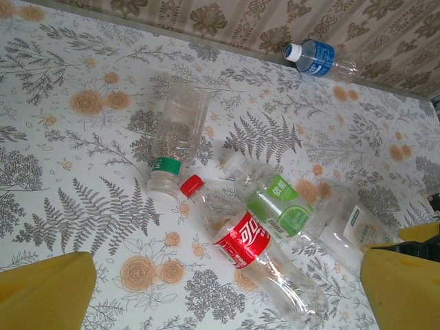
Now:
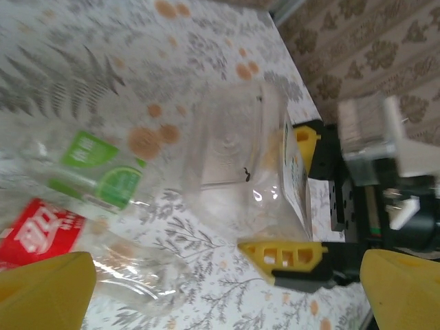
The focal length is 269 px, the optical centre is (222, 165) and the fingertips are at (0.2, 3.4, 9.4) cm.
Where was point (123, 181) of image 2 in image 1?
[297, 217]
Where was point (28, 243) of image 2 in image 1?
[244, 236]
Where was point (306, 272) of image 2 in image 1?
out of view
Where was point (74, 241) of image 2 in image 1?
[266, 246]
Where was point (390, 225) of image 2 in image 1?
out of view
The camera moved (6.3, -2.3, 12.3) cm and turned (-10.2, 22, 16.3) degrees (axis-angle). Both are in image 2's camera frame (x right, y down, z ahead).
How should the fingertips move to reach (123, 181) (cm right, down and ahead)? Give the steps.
Match in image 1: (297, 217)
Lens distortion: small
Without the rotation = (297, 217) rotated by (10.2, -22, -16.3) degrees = (197, 160)
Shift in x = 197 - 123 = 74 px
Pixels from centre = 197 - 222 = -25 px
Depth = (focal length * move right - pixels from centre * move ahead) / shift = (269 * 6.3 - (-25) * 12.3) / 74 = (1694.7 - (-307.5)) / 74 = 2002.2 / 74 = 27.1 cm
Right of the camera = (x - centre x) * depth / focal length = (123 - 222) * 27.1 / 269 = -10.0 cm
Down from the camera = (y - centre y) * depth / focal length = (181 - 165) * 27.1 / 269 = 1.6 cm
Offset = (right, down, depth) - fingertips = (-10.0, 1.6, 27.1) - (0.2, 3.4, 9.4) = (-10.2, -1.8, 17.7) cm
If I closed now, would that point be between the fingertips? no
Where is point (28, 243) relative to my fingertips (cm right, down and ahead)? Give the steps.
Match in image 1: (244, 236)
Lens distortion: small
Without the rotation = (244, 236) rotated by (10.2, -22, -16.3) degrees = (153, 194)
Shift in x = 153 - 28 = 125 px
Pixels from centre = 153 - 222 = -69 px
Depth = (focal length * move right - pixels from centre * move ahead) / shift = (269 * 6.3 - (-69) * 12.3) / 125 = (1694.7 - (-848.7)) / 125 = 2543.4 / 125 = 20.3 cm
Right of the camera ~ -14.9 cm
Down from the camera ~ 6.0 cm
Offset = (right, down, depth) - fingertips = (-14.9, 6.0, 20.3) - (0.2, 3.4, 9.4) = (-15.1, 2.6, 10.9) cm
If I closed now, would that point be between the fingertips? no
